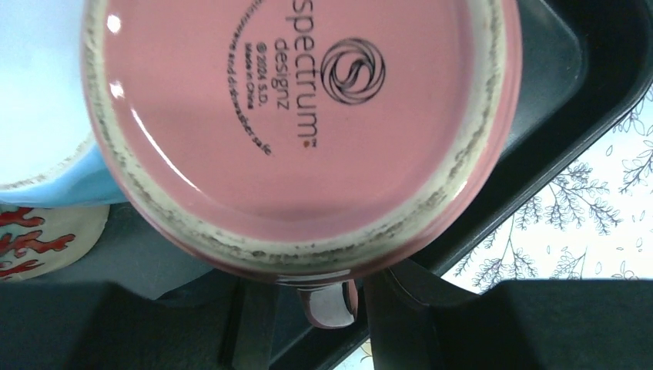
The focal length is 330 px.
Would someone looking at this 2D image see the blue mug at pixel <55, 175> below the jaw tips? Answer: No
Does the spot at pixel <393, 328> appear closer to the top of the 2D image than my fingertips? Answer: No
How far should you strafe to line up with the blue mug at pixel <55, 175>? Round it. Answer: 7 cm to the left
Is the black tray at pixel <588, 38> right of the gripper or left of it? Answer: Right
